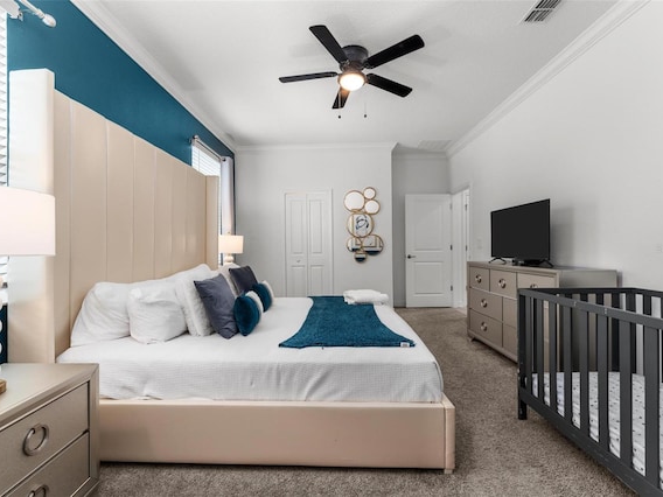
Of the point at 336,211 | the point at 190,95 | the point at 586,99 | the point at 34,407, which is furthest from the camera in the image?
the point at 336,211

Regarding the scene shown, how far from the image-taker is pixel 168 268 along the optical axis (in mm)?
2787

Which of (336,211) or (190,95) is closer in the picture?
(190,95)

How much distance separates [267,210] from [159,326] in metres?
3.59

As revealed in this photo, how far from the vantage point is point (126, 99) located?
255cm

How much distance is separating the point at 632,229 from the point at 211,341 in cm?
271

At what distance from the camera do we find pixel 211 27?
7.93 ft

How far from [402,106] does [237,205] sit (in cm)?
283

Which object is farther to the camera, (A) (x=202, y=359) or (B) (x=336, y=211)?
(B) (x=336, y=211)

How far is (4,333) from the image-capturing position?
1.65m

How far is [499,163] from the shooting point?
409cm

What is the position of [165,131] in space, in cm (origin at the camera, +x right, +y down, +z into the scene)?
(-148, -105, 309)

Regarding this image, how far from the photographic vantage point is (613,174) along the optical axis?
2.47 m

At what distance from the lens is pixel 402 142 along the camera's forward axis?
17.0 feet

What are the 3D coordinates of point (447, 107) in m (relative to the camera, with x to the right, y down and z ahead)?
(1.28, -1.56, 3.92)

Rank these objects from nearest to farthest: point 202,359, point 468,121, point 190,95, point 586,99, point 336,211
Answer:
1. point 202,359
2. point 586,99
3. point 190,95
4. point 468,121
5. point 336,211

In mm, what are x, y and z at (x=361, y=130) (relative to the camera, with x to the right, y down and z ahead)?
(382, -1545, 4579)

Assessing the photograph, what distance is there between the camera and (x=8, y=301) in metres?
1.62

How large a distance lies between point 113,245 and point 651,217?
3286 millimetres

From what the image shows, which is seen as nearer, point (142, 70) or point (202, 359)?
point (202, 359)

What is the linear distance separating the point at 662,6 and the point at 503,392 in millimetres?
2579

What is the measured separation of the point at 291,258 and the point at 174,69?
9.78 feet

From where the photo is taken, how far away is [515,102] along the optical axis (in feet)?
11.9
